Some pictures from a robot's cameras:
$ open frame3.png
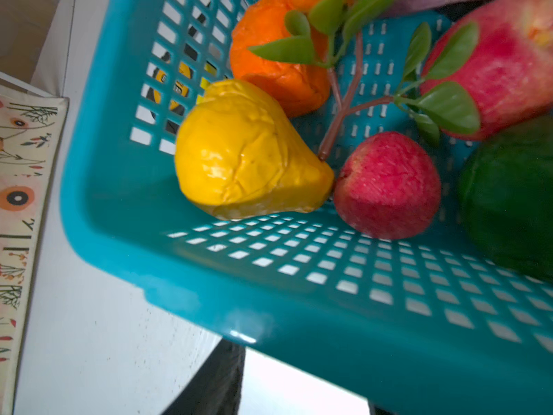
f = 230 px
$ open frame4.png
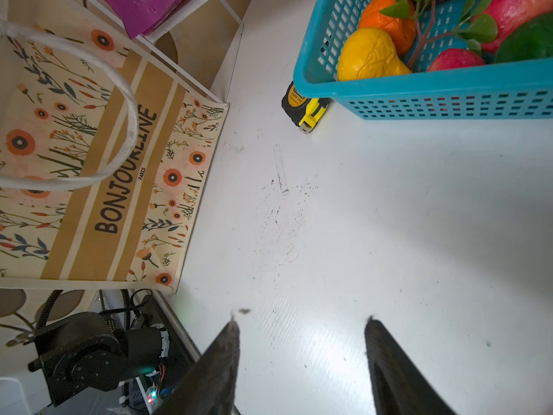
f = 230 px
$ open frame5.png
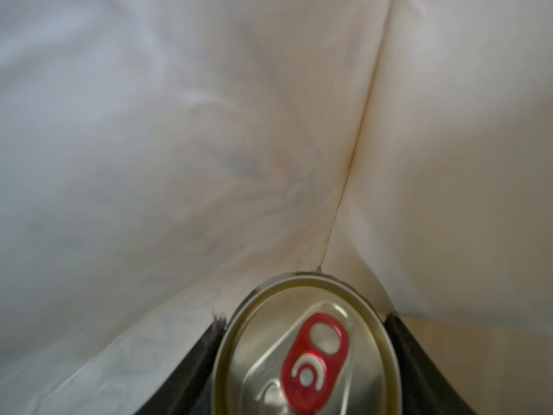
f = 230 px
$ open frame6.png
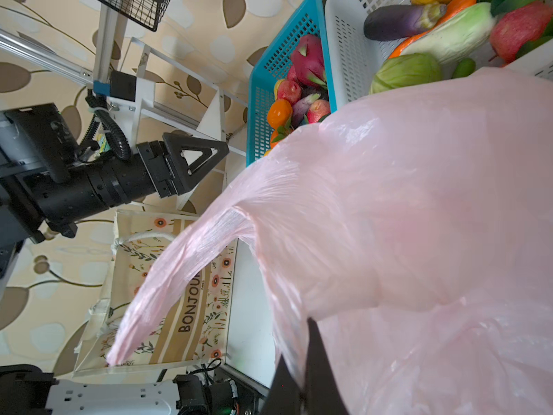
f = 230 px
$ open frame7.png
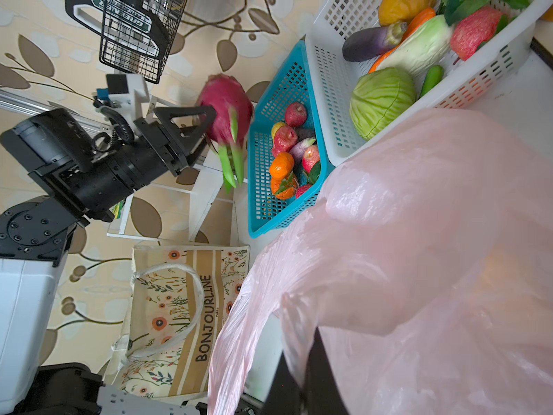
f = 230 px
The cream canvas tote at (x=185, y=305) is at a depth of 60.7 cm.
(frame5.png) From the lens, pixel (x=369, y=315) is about 8.5 cm away.
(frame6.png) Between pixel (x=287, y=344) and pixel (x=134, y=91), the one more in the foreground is pixel (x=287, y=344).
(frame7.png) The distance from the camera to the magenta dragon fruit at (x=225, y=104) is 36.8 cm.
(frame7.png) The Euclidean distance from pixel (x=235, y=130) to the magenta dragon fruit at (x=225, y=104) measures 3.9 cm.
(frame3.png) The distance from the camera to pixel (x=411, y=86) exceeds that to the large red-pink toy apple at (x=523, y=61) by 3.5 cm.
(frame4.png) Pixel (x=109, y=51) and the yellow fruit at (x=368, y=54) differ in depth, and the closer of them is the yellow fruit at (x=368, y=54).
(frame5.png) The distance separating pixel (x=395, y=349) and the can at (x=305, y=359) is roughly 3.3 cm.
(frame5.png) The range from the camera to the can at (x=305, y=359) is 8.2 cm.
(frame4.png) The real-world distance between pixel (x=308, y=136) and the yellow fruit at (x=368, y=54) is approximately 14.1 cm.
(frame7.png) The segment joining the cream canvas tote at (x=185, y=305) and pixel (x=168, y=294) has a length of 4.8 cm.
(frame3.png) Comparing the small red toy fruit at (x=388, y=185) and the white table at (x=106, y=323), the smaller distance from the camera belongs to the small red toy fruit.
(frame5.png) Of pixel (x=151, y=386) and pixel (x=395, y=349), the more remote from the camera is pixel (x=151, y=386).
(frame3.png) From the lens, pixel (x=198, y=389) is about 6.9 cm away.
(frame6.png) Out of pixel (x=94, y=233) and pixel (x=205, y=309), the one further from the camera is pixel (x=94, y=233).
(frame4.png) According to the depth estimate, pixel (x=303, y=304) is 28.4 cm from the camera.
